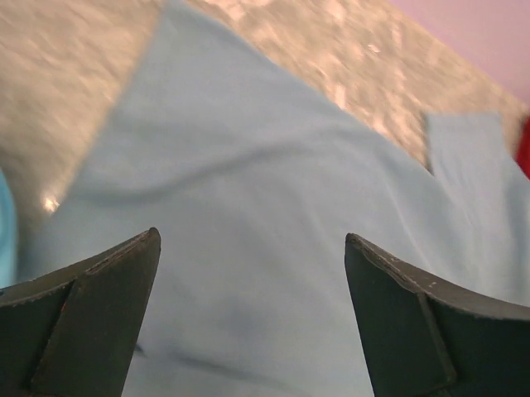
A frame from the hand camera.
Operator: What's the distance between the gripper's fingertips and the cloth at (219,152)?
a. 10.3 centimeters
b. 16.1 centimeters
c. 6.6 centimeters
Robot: b.
